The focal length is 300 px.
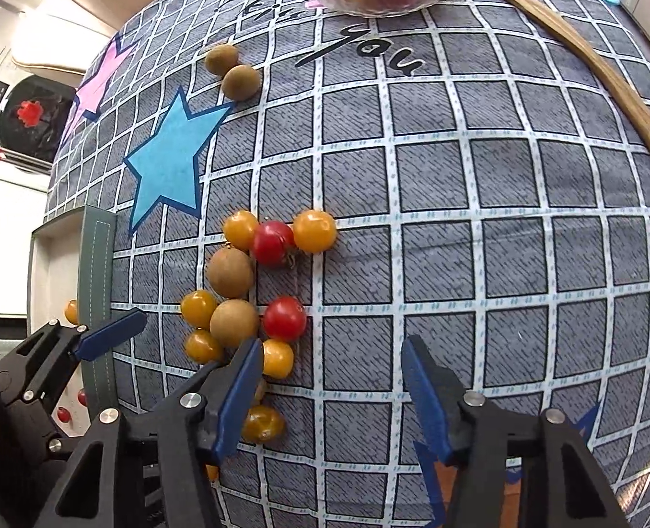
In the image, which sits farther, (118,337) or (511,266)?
(118,337)

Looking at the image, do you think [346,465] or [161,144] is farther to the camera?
[161,144]

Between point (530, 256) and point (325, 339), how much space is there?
0.361ft

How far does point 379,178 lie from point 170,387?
7.54 inches

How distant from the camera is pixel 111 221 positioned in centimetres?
20.8

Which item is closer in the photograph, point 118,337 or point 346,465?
point 346,465

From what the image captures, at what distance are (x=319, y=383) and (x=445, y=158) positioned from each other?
13.1 centimetres

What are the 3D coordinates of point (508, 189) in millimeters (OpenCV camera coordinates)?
(91, -37, 123)

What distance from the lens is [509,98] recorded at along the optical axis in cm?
12.5

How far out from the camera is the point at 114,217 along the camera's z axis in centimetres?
21.1

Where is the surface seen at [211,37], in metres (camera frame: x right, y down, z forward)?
(-0.111, -0.220, 0.208)

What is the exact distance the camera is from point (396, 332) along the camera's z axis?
0.14 meters

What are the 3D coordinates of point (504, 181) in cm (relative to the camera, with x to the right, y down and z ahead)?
(9.0, -4.2, 12.5)

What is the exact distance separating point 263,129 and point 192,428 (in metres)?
0.17

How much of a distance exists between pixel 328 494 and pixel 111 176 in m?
0.32

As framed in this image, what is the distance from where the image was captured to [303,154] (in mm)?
159

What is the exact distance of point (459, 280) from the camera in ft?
0.42

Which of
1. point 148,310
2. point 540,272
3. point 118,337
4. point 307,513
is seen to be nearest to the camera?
point 540,272

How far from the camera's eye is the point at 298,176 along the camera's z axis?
15.9 cm

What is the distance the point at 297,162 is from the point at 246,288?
76 mm

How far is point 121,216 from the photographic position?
8.36 inches

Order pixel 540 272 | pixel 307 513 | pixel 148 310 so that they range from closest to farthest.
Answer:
pixel 540 272
pixel 307 513
pixel 148 310

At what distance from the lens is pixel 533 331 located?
0.369 feet
